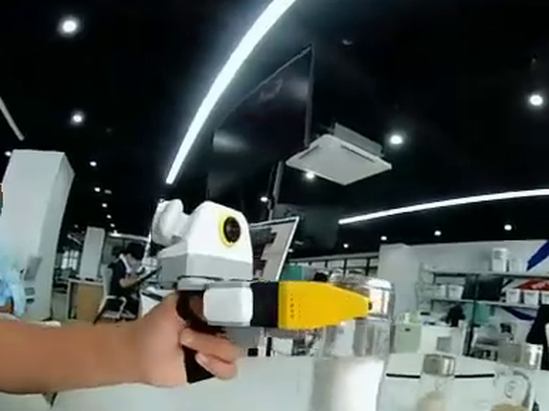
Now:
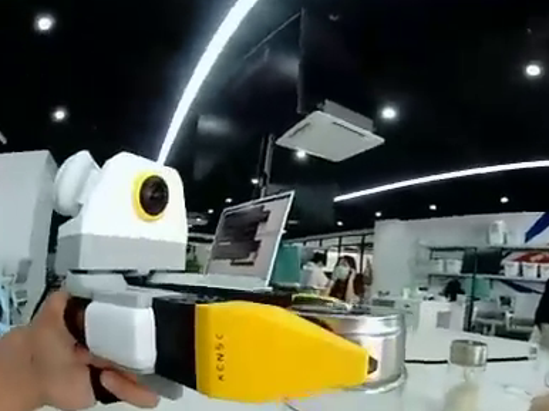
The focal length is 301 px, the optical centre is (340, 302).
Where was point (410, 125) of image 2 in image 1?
[416, 152]
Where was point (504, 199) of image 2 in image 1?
[508, 227]
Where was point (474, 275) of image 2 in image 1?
[475, 301]
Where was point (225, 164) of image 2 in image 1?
[237, 185]
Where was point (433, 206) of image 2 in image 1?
[437, 232]
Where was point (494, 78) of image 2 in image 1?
[500, 107]
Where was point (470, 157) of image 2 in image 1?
[474, 184]
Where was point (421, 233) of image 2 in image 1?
[425, 258]
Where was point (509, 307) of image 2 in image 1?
[510, 334]
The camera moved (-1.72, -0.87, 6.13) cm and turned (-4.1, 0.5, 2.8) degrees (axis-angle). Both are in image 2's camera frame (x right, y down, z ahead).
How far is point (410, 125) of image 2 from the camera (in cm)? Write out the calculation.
Match in image 1: (416, 152)
Lens distortion: too large to triangulate
Depth ~ 317.5 cm
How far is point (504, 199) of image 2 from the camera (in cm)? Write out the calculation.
Match in image 1: (508, 227)
Lens distortion: too large to triangulate
Depth ~ 468.6 cm
